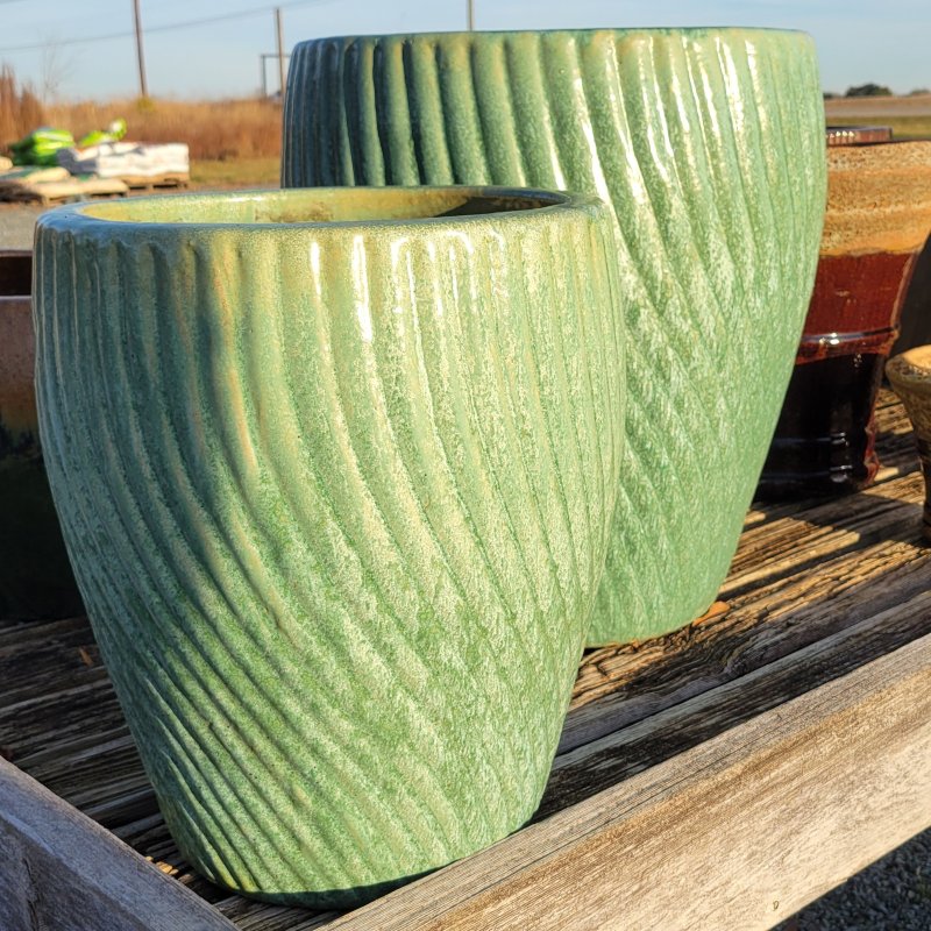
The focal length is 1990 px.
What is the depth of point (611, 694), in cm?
207.7
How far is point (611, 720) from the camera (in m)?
2.021
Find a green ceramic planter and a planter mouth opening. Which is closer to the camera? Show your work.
Green ceramic planter: pixel (333, 509), depth ≈ 156.3 cm
Planter mouth opening: pixel (565, 32), depth ≈ 190.9 cm
Comparison: 156.3 < 190.9
Closer to the camera: green ceramic planter
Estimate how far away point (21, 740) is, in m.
2.019
